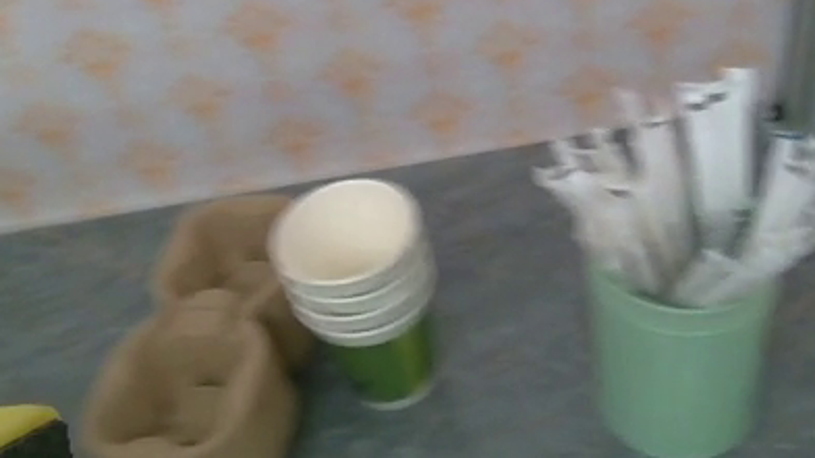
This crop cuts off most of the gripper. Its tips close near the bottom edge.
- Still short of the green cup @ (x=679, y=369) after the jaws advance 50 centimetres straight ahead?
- Nope.
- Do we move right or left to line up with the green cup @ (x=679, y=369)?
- Right.
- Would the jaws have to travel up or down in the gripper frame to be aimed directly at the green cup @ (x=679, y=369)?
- Down.
